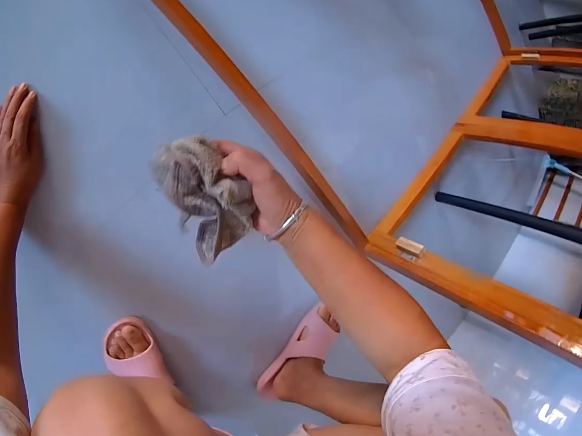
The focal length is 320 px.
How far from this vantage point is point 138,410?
178 millimetres

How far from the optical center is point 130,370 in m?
0.41

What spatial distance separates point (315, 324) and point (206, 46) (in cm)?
51.2

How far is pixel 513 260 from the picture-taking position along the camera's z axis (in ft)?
3.20

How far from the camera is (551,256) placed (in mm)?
882

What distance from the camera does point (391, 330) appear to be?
12.21 inches

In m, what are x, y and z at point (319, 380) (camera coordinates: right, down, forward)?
(0.051, 0.291, 0.526)

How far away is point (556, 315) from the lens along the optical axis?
0.29 m

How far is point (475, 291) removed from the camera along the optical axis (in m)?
0.40

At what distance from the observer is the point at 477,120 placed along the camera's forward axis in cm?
66.4

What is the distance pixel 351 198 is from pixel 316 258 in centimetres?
95.0

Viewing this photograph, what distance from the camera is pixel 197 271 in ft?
1.66

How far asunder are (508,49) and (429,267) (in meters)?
0.81

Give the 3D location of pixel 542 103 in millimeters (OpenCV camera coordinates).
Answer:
(1064, -493, 994)

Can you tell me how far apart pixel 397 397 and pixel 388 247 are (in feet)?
1.14

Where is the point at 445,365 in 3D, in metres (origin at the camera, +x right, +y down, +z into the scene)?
(0.147, 0.140, 0.258)

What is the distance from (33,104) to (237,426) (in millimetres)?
673
